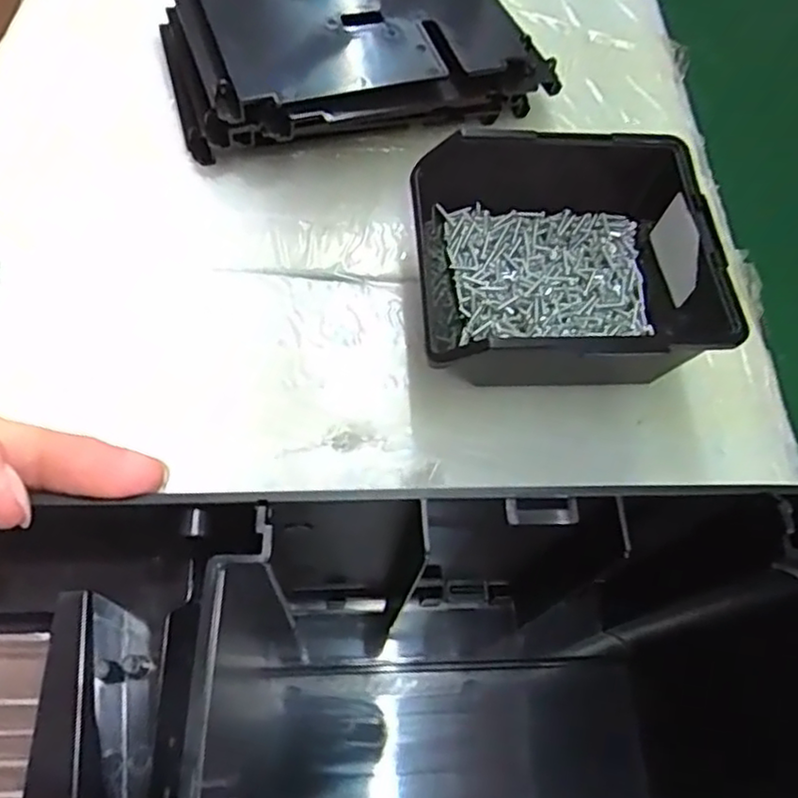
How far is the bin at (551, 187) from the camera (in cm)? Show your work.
Opposite edges: (417, 256), (726, 258)
True size: about 14.7 cm
Size in the image = sqrt((726 - 417)^2 + (258 - 256)^2) = 309 px
Focal length: about 690 px
Distance = focal length * true size / size in the image = 690 * 14.7 / 309 = 32.8 cm
